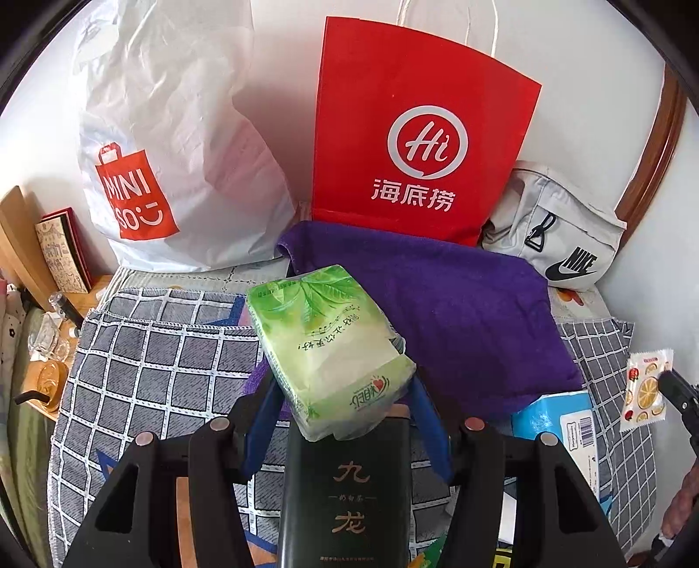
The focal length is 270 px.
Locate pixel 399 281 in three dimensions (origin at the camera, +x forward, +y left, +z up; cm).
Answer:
(31.0, -6.3, 2.6)

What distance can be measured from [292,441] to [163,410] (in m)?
0.14

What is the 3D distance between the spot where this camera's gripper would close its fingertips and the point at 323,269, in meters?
0.06

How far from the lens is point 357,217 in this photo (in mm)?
307

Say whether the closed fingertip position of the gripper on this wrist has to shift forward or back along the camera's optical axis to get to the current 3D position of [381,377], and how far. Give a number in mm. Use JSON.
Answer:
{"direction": "back", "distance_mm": 27}

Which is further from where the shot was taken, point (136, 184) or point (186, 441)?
point (136, 184)

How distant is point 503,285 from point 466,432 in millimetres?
323

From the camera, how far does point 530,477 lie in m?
0.05

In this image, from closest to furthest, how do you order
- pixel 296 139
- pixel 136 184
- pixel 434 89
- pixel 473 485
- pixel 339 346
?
pixel 473 485
pixel 339 346
pixel 136 184
pixel 434 89
pixel 296 139

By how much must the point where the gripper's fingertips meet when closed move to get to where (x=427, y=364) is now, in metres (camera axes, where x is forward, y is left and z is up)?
(0.118, -0.080, -0.024)

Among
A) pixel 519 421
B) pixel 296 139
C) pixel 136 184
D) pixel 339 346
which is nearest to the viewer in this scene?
pixel 339 346

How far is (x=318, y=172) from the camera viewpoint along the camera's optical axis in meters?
0.26

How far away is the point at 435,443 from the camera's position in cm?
7.8

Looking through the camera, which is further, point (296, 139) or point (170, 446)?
point (296, 139)

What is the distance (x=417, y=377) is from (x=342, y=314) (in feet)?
0.14

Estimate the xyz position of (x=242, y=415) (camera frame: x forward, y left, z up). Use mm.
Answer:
(79, 34, -37)

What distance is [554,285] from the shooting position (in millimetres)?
357

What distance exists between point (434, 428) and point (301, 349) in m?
0.06

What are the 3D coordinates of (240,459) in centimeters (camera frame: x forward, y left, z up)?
(6.5, 3.1, -4.5)

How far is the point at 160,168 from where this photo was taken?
0.485ft

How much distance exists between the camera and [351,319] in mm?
118

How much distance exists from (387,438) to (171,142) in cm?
25.1

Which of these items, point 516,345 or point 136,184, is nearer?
point 136,184

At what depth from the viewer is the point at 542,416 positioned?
0.17 metres

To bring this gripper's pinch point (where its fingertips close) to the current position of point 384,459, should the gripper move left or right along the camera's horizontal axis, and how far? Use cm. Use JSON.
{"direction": "right", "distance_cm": 2.4}

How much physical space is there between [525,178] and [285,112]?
0.33 m

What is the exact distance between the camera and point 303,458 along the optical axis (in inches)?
5.45
